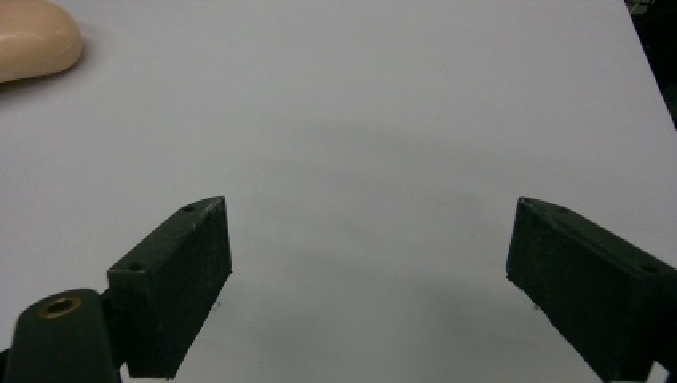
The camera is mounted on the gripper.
> How far away does the point at (597, 169) sit from the point where this was shot, in cm? A rough figure will do. Digits only.
15
> Next, the distance between the point at (230, 98) and the point at (217, 339). (in cm) A rough figure will do. Digits only.
11
> Work out which of the point at (217, 339) and the point at (230, 98) is closer to the camera.
point at (217, 339)
> Please tell me the depth of the point at (358, 185) as seen from the camera. (in cm) A rough figure will do. Digits only.
14
> Estimate the distance between the camera and the point at (553, 24). (in cm) A rough figure will do. Digits only.
21
